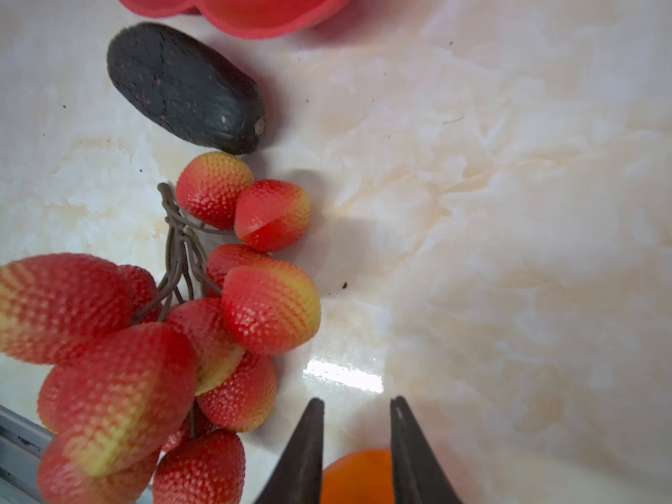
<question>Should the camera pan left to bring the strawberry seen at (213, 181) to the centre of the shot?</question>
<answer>Yes</answer>
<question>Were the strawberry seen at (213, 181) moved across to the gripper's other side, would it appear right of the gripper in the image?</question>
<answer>Yes</answer>
